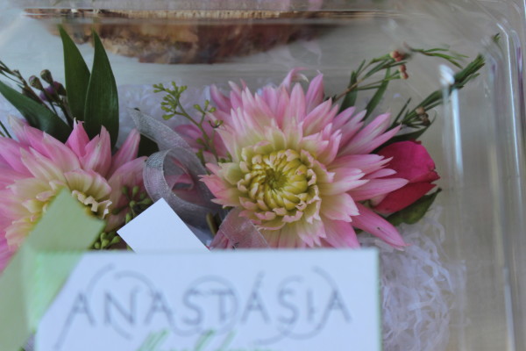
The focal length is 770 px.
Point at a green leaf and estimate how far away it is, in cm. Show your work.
Position in the image: (102, 96)
Edges: (94, 31), (112, 146)
Span in pixels = sqrt((112 - 94)**2 + (146 - 31)**2) = 116 px
Real span ~ 4.7 cm
Distance from the camera = focal length * real span / span in pixels = 770 * 4.7 / 116 = 31.2 cm
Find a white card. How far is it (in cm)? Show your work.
Position in the image: (159, 232)
Edges: (120, 228), (208, 249)
Span in pixels = sqrt((208 - 120)**2 + (249 - 228)**2) = 90 px
Real span ~ 3.4 cm
Distance from the camera = focal length * real span / span in pixels = 770 * 3.4 / 90 = 29.1 cm
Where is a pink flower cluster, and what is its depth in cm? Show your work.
Position in the image: (311, 167)
Edges: (218, 133), (415, 200)
Span in pixels = sqrt((415 - 218)**2 + (200 - 133)**2) = 208 px
Real span ~ 8.0 cm
Distance from the camera = focal length * real span / span in pixels = 770 * 8.0 / 208 = 29.6 cm
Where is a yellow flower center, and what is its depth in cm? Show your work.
Position in the image: (279, 186)
Edges: (243, 175), (319, 199)
Span in pixels = sqrt((319 - 243)**2 + (199 - 175)**2) = 80 px
Real span ~ 3.0 cm
Distance from the camera = focal length * real span / span in pixels = 770 * 3.0 / 80 = 28.9 cm
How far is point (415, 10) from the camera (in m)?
0.356
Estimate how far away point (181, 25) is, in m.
0.348
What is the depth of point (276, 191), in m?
0.296
